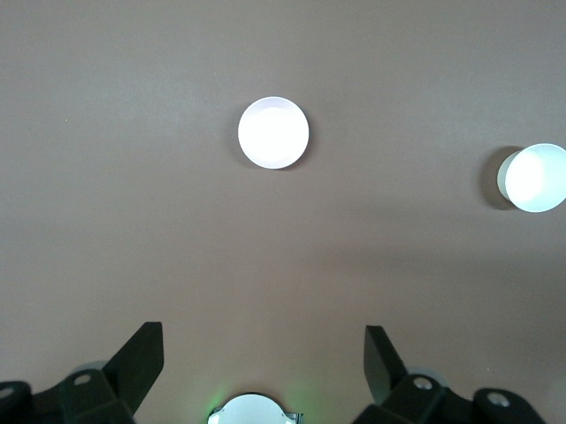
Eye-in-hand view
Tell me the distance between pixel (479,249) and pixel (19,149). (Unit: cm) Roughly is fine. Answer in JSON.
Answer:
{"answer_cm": 89}
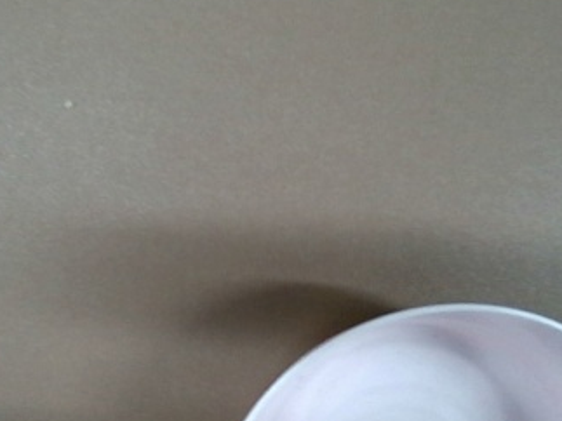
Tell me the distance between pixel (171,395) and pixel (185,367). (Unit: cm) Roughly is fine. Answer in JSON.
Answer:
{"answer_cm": 1}
